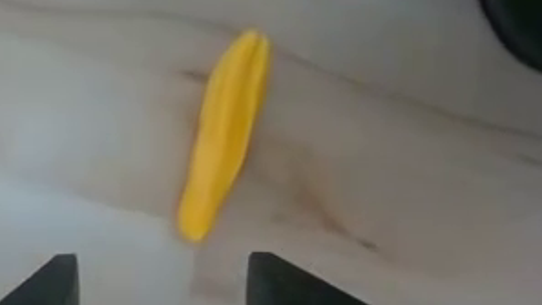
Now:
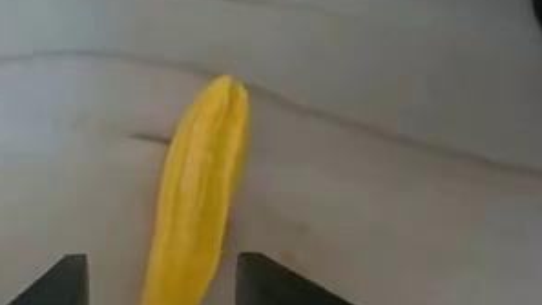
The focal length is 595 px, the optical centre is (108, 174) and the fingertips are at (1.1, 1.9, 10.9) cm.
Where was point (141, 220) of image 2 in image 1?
[185, 132]
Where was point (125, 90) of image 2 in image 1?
[177, 41]
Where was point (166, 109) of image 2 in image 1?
[205, 55]
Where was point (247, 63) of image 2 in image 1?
[268, 27]
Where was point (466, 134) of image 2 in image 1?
[432, 91]
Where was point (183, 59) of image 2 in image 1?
[222, 22]
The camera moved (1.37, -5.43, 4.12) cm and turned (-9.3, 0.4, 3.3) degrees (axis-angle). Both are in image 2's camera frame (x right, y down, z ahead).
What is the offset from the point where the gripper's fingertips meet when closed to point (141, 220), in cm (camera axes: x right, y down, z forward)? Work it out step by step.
Match in image 1: (185, 132)
Lens distortion: small
Without the rotation = (185, 132) rotated by (9.3, -0.4, -3.3) degrees = (177, 29)
Parallax in y = 29 - 220 = -191 px
Pixels from centre = 29 - 174 = -145 px
Depth = (focal length * move down - pixels from centre * move ahead) / parallax = (595 * (-5.43) - (-145) * 4.12) / (-191) = (-3230.85 - (-597.4)) / (-191) = -2633.45 / (-191) = 13.8 cm
Right of the camera = (x - centre x) * depth / focal length = (141 - 108) * 13.8 / 595 = 0.8 cm
Down from the camera = (y - centre y) * depth / focal length = (220 - 174) * 13.8 / 595 = 1.1 cm
Offset = (right, down, depth) - fingertips = (0.8, 1.1, 13.8) - (1.1, 1.9, 10.9) = (-0.3, -0.8, 2.9) cm
Is that point where the fingertips would close? no
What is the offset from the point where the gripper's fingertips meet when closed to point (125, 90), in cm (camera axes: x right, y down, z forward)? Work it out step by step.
Match in image 1: (177, 41)
Lens distortion: small
Without the rotation = (177, 41) rotated by (9.3, -0.4, -3.3) degrees = (165, -69)
Parallax in y = -69 - 90 = -159 px
Pixels from centre = -69 - 174 = -243 px
Depth = (focal length * move down - pixels from centre * move ahead) / parallax = (595 * (-5.43) - (-243) * 4.12) / (-159) = (-3230.85 - (-1001.16)) / (-159) = -2229.69 / (-159) = 14.0 cm
Right of the camera = (x - centre x) * depth / focal length = (125 - 108) * 14.0 / 595 = 0.4 cm
Down from the camera = (y - centre y) * depth / focal length = (90 - 174) * 14.0 / 595 = -2.0 cm
Offset = (right, down, depth) - fingertips = (0.4, -2.0, 14.0) - (1.1, 1.9, 10.9) = (-0.7, -3.9, 3.1) cm
Is that point where the fingertips would close? no
